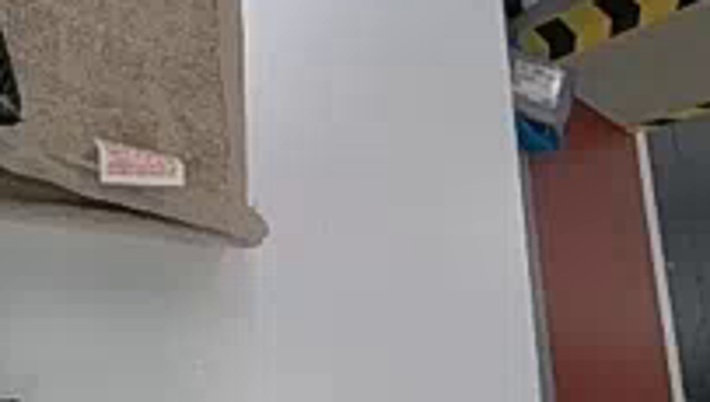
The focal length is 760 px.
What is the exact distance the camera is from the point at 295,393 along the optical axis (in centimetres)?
27.7

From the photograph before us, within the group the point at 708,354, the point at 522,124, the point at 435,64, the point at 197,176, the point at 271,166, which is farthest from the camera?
the point at 708,354

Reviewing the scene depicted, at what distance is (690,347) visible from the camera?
3.018 meters

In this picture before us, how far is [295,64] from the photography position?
329 millimetres

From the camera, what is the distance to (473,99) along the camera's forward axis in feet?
1.413

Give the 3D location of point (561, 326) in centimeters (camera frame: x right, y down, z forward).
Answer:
(61.0, 37.8, 228.4)

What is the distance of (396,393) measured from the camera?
319 mm

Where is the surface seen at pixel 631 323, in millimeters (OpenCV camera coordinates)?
(951, 428, 2670)

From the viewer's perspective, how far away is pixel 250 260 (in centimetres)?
27.9

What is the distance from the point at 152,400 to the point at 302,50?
0.554 feet

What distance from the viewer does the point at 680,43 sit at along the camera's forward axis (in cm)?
235.4

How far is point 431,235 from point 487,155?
79mm

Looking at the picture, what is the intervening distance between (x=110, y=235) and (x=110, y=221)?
0.43 inches

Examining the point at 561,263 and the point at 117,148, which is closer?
the point at 117,148

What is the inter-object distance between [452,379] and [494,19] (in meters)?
0.230

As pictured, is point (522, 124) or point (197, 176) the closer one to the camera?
point (197, 176)

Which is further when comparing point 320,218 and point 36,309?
point 320,218

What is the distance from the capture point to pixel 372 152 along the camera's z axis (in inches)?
13.85

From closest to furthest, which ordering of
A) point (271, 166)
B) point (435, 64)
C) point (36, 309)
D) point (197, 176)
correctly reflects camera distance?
point (36, 309), point (197, 176), point (271, 166), point (435, 64)

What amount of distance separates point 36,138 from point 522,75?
2050mm

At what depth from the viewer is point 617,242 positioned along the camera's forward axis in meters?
2.750

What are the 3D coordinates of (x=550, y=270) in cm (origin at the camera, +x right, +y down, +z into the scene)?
(58.5, 21.5, 232.2)

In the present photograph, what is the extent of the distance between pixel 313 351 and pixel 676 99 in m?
2.664
